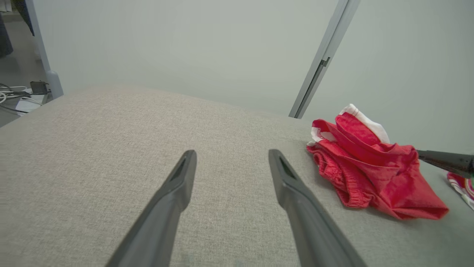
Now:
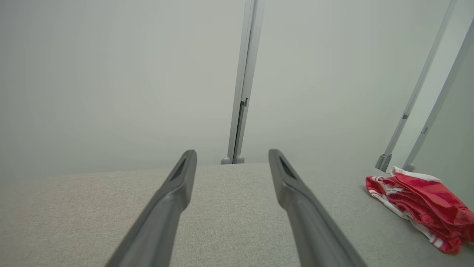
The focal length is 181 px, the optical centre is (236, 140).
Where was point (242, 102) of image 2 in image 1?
[322, 61]
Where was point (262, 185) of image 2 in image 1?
hidden
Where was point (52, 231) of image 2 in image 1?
[158, 121]
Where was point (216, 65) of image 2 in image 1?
[309, 12]
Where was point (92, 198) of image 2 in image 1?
[184, 108]
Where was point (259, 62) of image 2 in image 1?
[357, 17]
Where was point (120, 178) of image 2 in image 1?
[203, 101]
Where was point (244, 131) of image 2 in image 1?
[313, 93]
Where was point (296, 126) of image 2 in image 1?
[372, 102]
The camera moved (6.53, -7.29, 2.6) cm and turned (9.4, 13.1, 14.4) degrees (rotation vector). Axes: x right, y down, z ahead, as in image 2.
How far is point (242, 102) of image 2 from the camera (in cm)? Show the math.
Same point in image 1: (322, 61)
Lens distortion: small
With the camera's turn undone = (322, 61) rotated by (-9.4, -13.1, -14.4) degrees = (257, 86)
Shift in y = 86 - 102 = -16 px
Pixels from centre = 86 - 140 = -54 px
Depth = (focal length * move down - pixels from centre * move ahead) / shift = (181 * (-7.29) - (-54) * 2.6) / (-16) = (-1319.49 - (-140.4)) / (-16) = -1179.09 / (-16) = 73.7 cm
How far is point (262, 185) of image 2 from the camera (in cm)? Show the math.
Same point in image 1: hidden, so can't triangulate
Estimated depth ~ 40.6 cm
